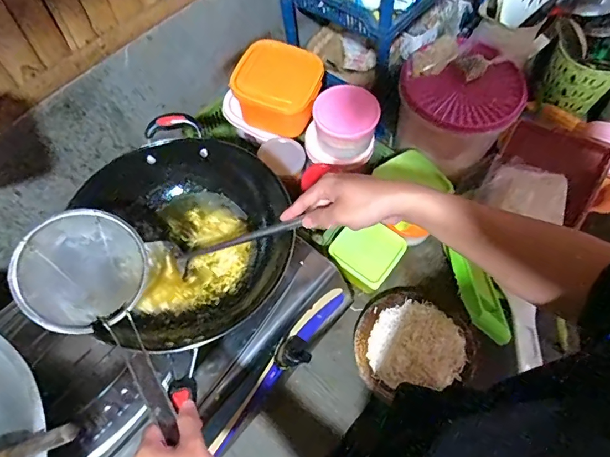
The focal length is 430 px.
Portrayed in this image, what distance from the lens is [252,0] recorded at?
0.821 metres

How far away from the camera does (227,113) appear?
33.77 inches

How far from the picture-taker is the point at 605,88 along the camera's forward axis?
80.3 centimetres

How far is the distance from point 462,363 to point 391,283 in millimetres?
183

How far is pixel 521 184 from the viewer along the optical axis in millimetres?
761

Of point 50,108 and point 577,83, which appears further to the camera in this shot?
point 577,83

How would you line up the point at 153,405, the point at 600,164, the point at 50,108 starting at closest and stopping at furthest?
the point at 153,405
the point at 50,108
the point at 600,164

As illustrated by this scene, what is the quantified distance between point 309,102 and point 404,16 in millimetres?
211

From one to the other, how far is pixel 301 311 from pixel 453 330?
0.824 feet

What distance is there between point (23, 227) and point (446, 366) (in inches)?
28.57

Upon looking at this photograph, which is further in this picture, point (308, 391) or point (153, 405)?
point (308, 391)

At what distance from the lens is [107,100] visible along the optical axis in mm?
711

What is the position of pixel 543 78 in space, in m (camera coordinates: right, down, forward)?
(0.468, -0.293, 0.852)

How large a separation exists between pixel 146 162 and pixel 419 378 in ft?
1.747

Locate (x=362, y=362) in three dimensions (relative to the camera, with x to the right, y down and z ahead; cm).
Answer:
(9.1, 21.2, 69.1)

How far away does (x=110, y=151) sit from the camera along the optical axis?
2.541 feet

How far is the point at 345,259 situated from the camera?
73.5 cm

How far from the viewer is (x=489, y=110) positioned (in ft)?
2.375

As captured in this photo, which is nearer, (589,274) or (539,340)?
(589,274)

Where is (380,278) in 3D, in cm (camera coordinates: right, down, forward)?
(12.7, 8.5, 73.5)

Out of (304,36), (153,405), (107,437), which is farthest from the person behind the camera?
(304,36)

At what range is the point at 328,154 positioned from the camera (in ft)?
2.597

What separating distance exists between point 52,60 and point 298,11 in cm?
53.1
